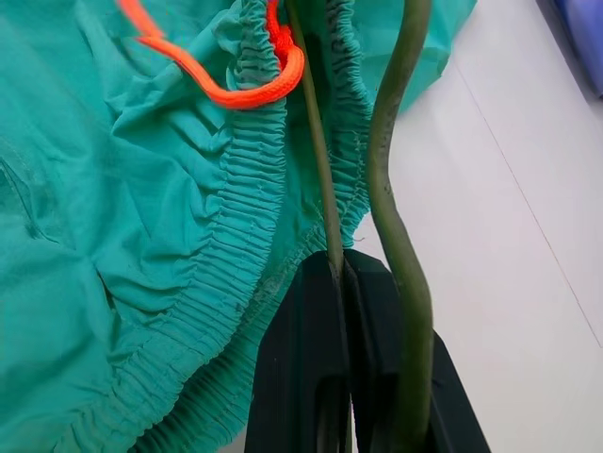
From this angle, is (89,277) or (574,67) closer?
(89,277)

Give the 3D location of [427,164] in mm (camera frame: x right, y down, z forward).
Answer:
(87, -41, 250)

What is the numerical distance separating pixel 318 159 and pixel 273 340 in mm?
47

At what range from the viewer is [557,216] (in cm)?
32.6

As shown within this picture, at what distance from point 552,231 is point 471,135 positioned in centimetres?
11.2

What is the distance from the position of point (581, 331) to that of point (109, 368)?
0.34 metres

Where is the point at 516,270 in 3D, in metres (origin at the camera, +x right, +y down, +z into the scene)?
(0.160, 0.032, 0.271)

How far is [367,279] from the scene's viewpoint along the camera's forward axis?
0.236ft

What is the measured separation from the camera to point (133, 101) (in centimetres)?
11.2

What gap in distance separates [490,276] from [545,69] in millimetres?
290

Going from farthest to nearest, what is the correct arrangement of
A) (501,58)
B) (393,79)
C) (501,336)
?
1. (501,58)
2. (501,336)
3. (393,79)

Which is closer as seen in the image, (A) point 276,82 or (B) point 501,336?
(A) point 276,82

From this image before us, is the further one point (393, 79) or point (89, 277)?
point (89, 277)

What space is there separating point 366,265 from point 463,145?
24.0 cm

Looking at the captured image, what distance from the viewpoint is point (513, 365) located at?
9.37 inches

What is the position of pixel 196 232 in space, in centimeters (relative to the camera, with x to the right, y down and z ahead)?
(-2.7, 0.2, 10.1)

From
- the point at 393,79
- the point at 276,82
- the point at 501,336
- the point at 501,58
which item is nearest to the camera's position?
the point at 393,79

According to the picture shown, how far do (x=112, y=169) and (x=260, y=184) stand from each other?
0.147ft

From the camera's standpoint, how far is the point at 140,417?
81mm

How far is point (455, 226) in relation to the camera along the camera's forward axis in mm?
248

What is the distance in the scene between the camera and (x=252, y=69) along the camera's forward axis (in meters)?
0.10

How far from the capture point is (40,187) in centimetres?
10.1

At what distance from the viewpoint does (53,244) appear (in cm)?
9.6
